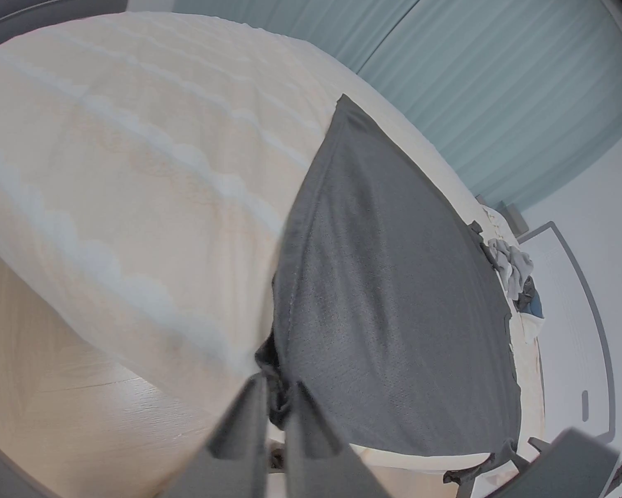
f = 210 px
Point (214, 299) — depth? Approx. 0.084 m.
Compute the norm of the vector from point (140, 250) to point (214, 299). Approx. 0.039 m.
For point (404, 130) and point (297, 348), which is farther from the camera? Point (404, 130).
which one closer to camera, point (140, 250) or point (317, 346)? Point (140, 250).
